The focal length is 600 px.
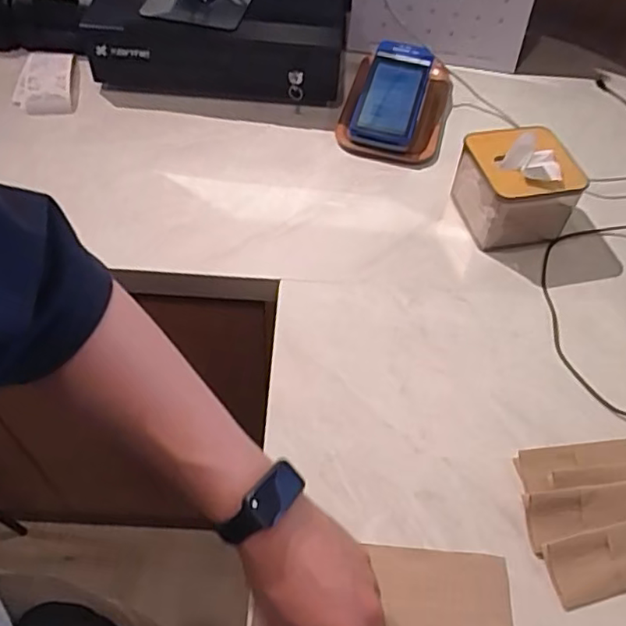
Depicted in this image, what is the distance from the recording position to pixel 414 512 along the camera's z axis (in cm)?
51.4

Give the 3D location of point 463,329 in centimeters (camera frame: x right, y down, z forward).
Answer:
(15.9, 1.7, 63.3)

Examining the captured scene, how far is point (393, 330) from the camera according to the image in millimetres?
624

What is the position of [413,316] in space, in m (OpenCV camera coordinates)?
(0.106, 0.004, 0.634)

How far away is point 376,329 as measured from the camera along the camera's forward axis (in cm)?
62.4

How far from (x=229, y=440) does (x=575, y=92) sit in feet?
2.641

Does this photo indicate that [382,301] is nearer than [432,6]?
Yes

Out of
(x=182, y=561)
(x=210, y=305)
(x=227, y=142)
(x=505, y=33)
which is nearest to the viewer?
(x=210, y=305)

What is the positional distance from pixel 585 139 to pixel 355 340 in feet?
1.590

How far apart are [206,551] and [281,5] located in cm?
113.8

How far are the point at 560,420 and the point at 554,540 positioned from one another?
122mm

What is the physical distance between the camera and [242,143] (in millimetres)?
797

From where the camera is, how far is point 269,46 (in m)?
0.787

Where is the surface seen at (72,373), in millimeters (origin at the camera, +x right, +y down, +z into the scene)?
(-141, 35, 356)

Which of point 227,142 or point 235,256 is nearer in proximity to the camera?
point 235,256

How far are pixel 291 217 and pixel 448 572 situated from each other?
426 mm

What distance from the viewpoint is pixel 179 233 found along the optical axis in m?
0.694

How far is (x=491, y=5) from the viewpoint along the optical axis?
87.1 cm

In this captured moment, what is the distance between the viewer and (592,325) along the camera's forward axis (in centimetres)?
65.0

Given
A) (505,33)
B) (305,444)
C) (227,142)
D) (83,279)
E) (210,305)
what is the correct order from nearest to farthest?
(83,279)
(305,444)
(210,305)
(227,142)
(505,33)

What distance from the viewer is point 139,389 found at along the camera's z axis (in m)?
0.374

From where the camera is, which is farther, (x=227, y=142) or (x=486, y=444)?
(x=227, y=142)

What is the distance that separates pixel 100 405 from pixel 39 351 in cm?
4.8
